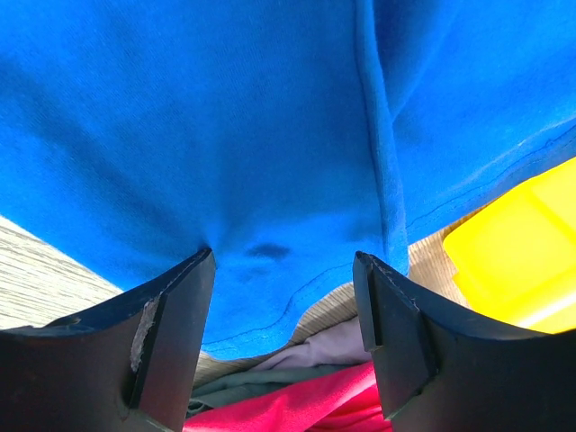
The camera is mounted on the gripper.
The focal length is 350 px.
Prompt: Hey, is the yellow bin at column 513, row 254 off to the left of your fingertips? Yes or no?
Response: no

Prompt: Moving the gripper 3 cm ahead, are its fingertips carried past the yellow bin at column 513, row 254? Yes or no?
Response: yes

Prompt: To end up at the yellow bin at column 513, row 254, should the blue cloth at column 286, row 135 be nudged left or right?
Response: right

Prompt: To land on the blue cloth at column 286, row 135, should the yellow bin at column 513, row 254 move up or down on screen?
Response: up

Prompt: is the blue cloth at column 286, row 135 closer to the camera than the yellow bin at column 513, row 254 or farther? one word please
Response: closer

